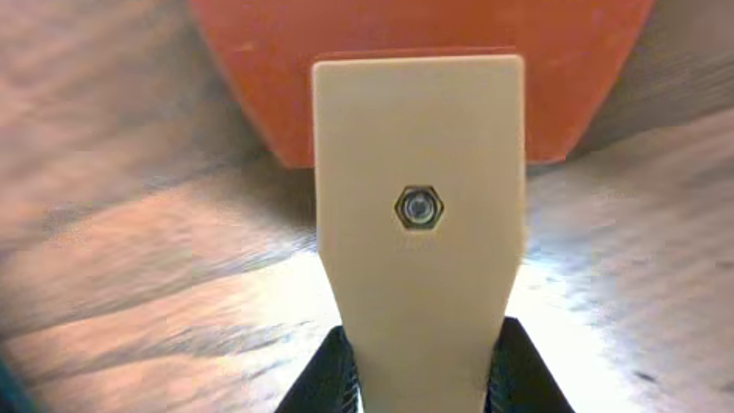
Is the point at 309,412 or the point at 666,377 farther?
the point at 666,377

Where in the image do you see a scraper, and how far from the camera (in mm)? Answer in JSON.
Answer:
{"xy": [419, 198], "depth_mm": 78}

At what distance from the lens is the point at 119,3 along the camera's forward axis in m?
0.107

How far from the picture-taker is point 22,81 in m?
0.115

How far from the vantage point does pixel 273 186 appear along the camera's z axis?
116mm

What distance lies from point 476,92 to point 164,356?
10.7cm

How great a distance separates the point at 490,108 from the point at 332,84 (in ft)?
0.078

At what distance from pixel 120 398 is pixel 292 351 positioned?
0.051m

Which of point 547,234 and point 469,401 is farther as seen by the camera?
point 547,234

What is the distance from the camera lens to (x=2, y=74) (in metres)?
0.115

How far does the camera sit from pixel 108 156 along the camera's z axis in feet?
0.389

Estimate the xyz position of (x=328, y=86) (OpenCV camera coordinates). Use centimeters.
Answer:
(-0.6, -1.8, 7.5)

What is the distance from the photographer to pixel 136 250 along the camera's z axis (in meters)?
0.126

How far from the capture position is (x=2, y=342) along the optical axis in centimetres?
13.9

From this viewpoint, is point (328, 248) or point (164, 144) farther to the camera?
point (164, 144)

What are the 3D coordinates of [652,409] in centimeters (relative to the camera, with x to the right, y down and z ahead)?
(7.0, 5.0, 12.3)

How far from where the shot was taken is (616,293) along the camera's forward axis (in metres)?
0.115
